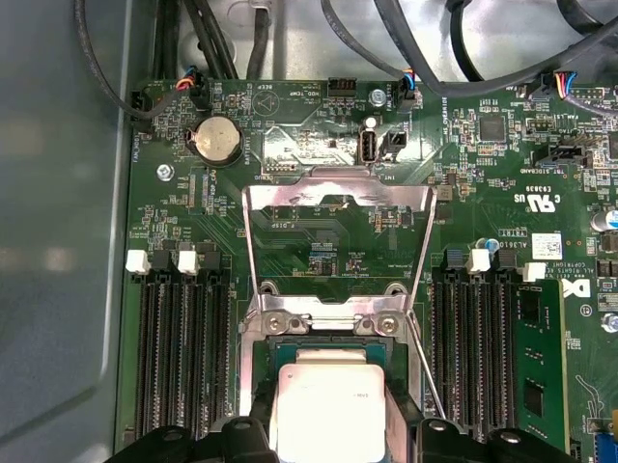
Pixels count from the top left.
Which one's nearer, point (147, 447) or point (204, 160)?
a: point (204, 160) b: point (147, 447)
b: point (147, 447)

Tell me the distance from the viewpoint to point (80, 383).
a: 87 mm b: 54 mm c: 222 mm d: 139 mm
d: 139 mm

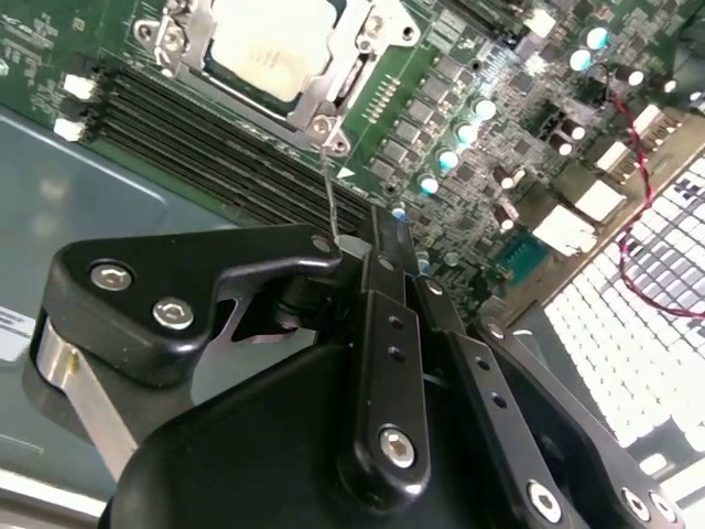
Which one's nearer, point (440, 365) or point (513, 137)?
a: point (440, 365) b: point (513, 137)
a: point (440, 365)

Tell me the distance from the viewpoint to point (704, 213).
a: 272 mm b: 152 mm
b: 152 mm

